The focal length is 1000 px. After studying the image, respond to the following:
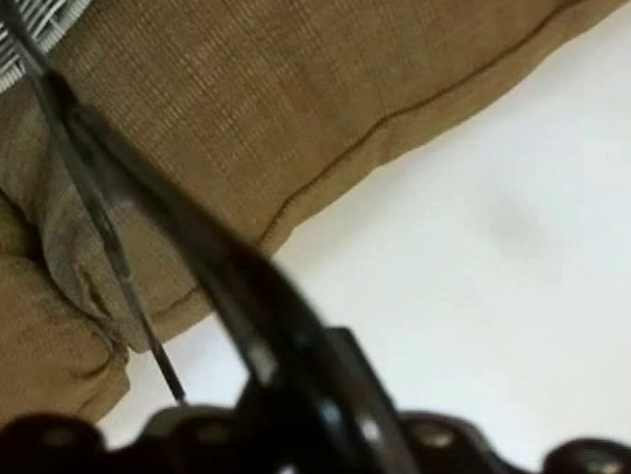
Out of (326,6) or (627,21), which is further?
(627,21)

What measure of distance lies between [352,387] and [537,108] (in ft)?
2.645

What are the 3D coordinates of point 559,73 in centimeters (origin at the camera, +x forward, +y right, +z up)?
(90.2, 19.5, 13.5)

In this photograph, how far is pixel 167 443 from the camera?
122 mm

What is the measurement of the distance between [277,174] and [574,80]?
1.076 feet

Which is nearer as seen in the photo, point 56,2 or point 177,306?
point 56,2

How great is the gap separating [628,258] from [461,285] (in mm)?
134

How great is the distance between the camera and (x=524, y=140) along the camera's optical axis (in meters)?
0.900

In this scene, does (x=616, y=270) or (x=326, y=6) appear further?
(x=616, y=270)

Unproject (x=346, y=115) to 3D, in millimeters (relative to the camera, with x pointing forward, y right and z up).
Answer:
(690, 18, 80)

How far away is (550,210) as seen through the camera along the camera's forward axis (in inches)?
35.40

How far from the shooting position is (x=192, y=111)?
636mm

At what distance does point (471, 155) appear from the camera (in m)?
0.897

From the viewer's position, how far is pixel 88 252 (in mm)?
658

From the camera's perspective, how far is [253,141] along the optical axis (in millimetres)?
663

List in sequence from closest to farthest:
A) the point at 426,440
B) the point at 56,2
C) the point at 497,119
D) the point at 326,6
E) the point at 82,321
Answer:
the point at 426,440
the point at 56,2
the point at 326,6
the point at 82,321
the point at 497,119

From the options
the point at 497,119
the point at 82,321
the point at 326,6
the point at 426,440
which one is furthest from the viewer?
the point at 497,119

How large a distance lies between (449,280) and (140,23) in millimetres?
393

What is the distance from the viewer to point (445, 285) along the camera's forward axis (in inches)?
35.24

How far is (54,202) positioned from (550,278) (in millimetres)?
442

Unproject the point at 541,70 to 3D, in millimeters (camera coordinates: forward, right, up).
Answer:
(902, 181, 137)

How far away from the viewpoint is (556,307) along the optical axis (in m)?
0.898

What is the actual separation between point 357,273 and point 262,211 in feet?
0.679
